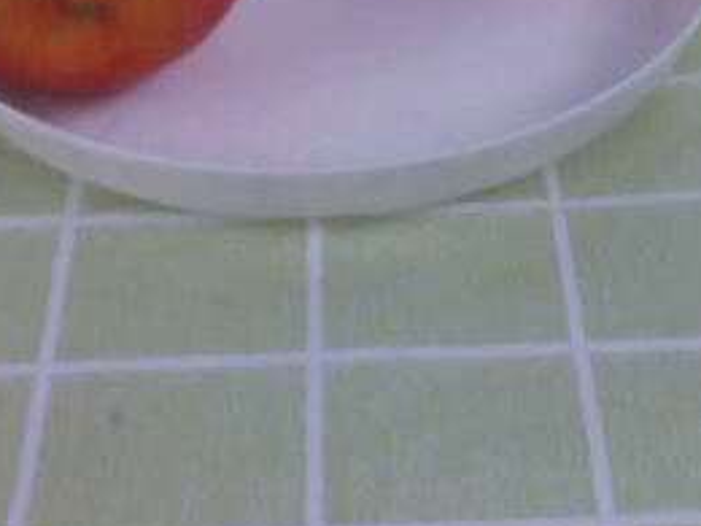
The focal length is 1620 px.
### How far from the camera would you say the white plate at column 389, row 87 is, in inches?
13.9 in

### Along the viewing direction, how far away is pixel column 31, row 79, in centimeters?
33.4 cm

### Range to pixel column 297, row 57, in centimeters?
36.3 cm

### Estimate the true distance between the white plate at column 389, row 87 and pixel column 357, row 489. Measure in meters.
0.108 m

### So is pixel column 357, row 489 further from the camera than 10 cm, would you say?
yes

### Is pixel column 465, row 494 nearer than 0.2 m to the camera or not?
no

